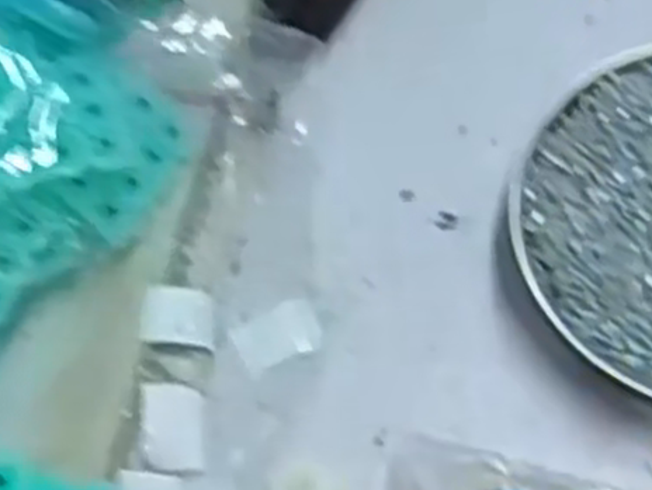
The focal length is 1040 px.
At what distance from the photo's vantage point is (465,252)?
37.3 cm

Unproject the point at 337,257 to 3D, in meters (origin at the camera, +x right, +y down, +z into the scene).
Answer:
(0.004, 0.005, 0.378)

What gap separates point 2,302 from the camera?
1.136 feet

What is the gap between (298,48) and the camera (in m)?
0.406

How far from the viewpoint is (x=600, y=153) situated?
0.356 m

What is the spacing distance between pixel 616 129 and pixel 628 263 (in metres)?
0.049

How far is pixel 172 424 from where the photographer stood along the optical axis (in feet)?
1.149

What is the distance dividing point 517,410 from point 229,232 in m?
0.121

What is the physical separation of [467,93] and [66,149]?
0.516ft

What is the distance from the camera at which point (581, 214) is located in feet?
1.142

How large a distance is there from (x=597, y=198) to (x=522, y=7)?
0.107m

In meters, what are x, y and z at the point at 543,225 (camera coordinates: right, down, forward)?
(0.074, -0.007, 0.352)

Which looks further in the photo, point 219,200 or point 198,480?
point 219,200

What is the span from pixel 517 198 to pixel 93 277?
0.152 meters

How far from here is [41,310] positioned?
0.365 m

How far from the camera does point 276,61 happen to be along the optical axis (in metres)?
0.403

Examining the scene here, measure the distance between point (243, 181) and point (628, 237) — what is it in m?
0.140

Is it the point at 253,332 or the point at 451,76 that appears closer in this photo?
the point at 253,332

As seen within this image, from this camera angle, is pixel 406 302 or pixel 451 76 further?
pixel 451 76

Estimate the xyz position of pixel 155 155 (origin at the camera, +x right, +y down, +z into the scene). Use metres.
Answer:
(-0.061, -0.032, 0.372)

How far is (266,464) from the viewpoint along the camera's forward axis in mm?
345
